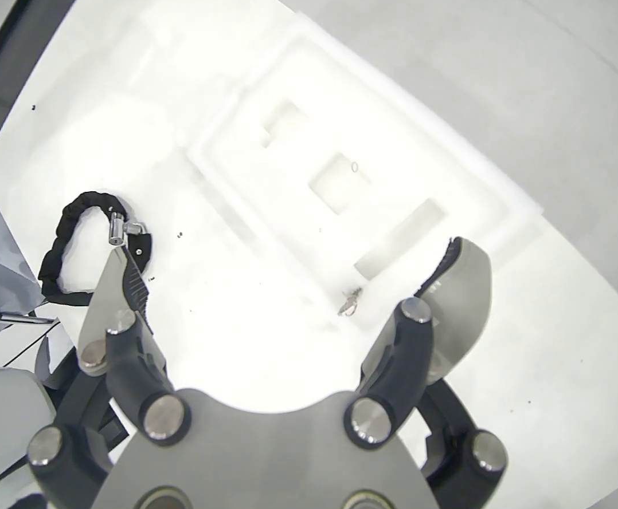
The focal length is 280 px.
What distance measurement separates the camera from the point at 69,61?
1.215 ft

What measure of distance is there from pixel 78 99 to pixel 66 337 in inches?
27.48

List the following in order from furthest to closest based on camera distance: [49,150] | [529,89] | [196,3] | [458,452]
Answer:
[529,89] → [49,150] → [196,3] → [458,452]

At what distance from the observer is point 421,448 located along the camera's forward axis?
1.040 ft

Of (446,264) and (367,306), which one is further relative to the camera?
(367,306)

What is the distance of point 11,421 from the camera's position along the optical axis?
39.1 cm

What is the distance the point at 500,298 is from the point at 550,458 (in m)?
0.175

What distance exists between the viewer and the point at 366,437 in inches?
2.31

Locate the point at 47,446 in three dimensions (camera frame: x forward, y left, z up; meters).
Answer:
(0.060, 0.064, -0.049)

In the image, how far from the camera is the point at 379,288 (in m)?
0.281

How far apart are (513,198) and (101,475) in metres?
0.308

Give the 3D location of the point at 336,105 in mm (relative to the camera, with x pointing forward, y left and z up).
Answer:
(271, -28, 153)

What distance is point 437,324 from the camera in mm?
85

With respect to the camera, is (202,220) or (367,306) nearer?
(367,306)

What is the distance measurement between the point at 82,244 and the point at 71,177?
0.377 feet

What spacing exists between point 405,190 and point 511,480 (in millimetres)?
323

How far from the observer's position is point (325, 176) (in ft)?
0.934

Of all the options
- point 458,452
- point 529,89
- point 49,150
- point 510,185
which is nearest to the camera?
point 458,452

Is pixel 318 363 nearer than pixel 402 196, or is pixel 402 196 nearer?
pixel 402 196

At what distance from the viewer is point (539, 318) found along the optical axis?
0.283 m

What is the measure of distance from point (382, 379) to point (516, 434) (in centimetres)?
33.3

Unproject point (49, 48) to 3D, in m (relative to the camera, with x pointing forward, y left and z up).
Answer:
(0.376, 0.453, 0.360)

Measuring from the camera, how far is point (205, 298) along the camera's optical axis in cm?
36.3
